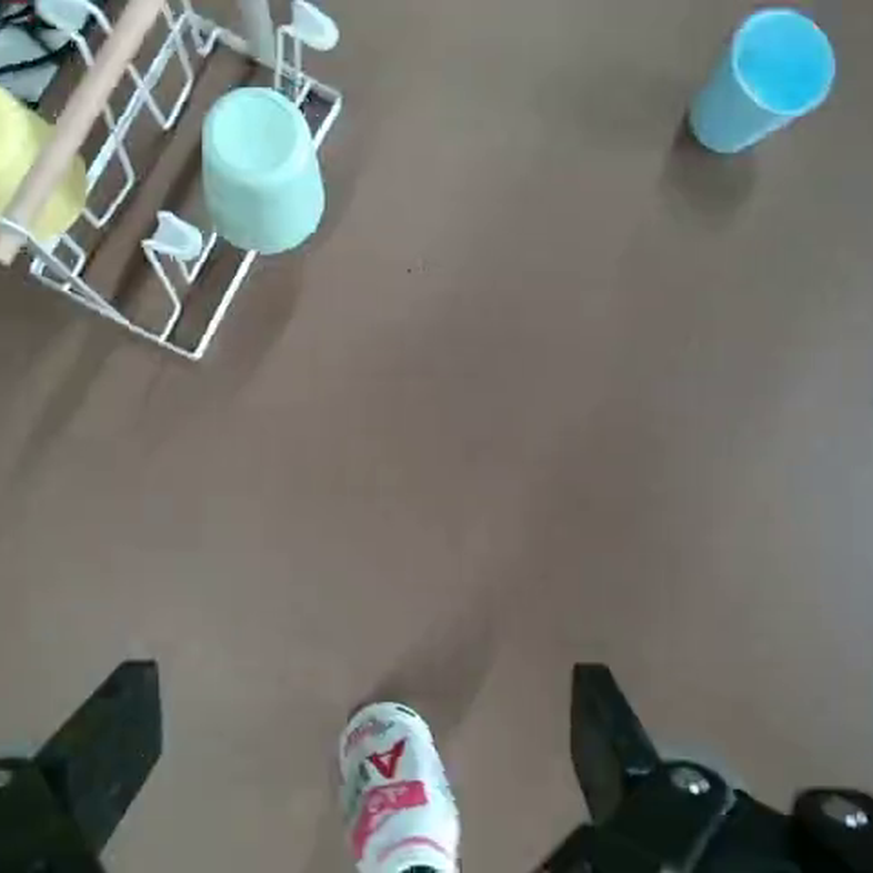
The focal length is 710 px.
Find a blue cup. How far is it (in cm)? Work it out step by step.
Pixel: (775, 71)
Opposite edges: (720, 59), (807, 113)
Size in pixels = sqrt((807 - 720)^2 + (113 - 59)^2) = 102 px
Real size: about 7.3 cm
Distance = focal length * real size / size in pixels = 710 * 7.3 / 102 = 50.8 cm
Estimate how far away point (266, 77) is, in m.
0.535
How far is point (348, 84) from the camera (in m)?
0.544
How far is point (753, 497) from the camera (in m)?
0.564
